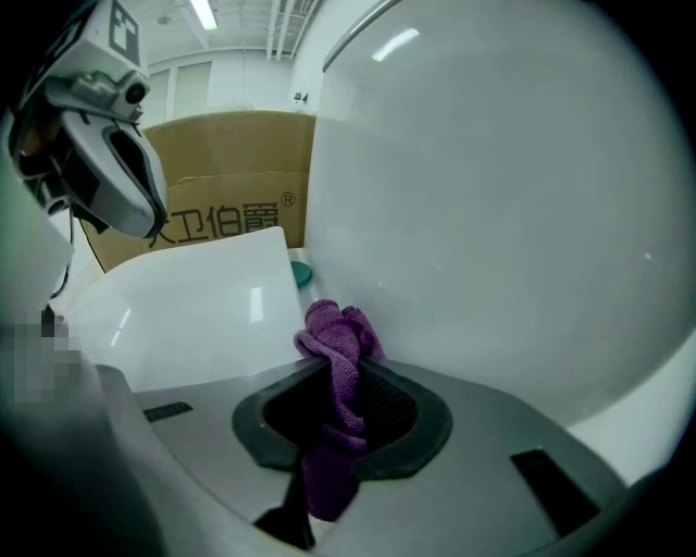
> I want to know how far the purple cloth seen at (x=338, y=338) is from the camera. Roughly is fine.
105 mm
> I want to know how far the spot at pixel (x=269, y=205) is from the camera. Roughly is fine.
346 mm
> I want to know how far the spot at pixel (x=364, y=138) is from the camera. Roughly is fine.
96 mm
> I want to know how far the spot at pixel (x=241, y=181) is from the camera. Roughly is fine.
289 mm
